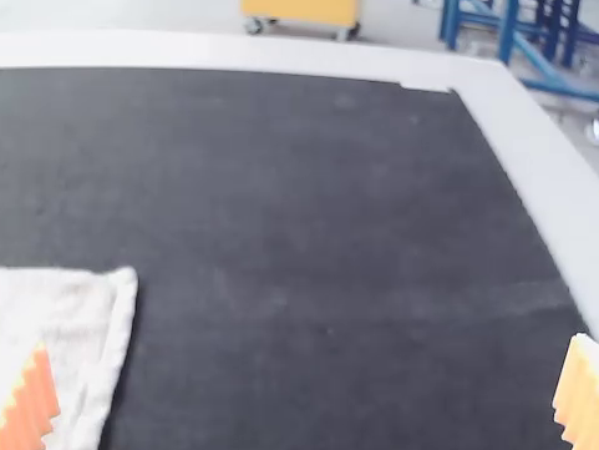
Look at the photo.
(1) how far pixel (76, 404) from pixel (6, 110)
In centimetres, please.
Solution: 50.1 cm
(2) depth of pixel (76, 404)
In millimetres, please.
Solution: 344 mm
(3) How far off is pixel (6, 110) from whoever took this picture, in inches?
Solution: 28.6 in
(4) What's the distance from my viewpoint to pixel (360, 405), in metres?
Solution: 0.368 m
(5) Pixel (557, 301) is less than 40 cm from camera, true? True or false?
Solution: false
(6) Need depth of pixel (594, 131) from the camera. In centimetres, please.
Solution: 295.6 cm
